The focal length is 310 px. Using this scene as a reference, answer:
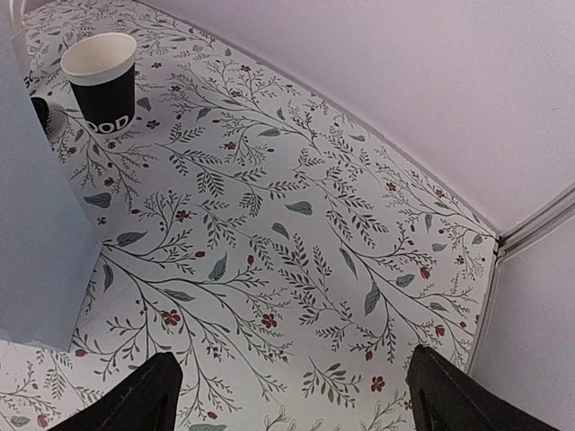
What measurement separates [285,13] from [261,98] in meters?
0.16

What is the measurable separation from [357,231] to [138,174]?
25.9cm

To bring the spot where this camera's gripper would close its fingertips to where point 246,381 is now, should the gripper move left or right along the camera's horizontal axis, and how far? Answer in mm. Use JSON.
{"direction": "left", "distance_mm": 39}

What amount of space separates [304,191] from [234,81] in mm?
220

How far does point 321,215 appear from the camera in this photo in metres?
0.35

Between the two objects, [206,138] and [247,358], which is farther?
[206,138]

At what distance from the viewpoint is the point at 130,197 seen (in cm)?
29.8

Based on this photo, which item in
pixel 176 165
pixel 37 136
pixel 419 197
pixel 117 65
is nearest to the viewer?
pixel 37 136

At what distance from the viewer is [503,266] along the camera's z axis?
425 mm

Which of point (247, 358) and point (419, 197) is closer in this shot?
point (247, 358)

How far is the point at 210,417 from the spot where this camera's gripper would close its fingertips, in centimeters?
18.3

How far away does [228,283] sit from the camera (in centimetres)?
28.2

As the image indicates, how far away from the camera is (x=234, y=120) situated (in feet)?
1.29

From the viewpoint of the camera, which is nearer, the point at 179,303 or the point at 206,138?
the point at 179,303

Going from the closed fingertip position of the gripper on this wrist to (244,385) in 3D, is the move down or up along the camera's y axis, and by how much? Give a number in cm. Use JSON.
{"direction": "down", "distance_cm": 9.8}

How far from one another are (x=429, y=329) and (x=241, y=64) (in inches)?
18.88

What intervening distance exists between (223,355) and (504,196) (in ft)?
1.53

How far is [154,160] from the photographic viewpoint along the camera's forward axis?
0.33 metres

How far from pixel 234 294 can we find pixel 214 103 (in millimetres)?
266

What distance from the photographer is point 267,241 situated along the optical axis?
31.5 centimetres

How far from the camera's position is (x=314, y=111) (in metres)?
0.45

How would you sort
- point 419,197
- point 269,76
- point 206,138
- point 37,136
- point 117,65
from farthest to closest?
point 269,76, point 419,197, point 206,138, point 117,65, point 37,136

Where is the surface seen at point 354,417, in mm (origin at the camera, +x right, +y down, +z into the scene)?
(62, 194, 241)

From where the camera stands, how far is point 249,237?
1.025 ft

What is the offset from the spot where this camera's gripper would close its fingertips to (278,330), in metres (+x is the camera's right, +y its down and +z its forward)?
(-0.011, 0.057, 0.177)

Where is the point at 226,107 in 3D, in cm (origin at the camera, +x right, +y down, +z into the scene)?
(-8.7, -14.8, 40.4)

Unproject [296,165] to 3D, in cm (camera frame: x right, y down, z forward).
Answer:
(0.9, -6.0, 37.9)
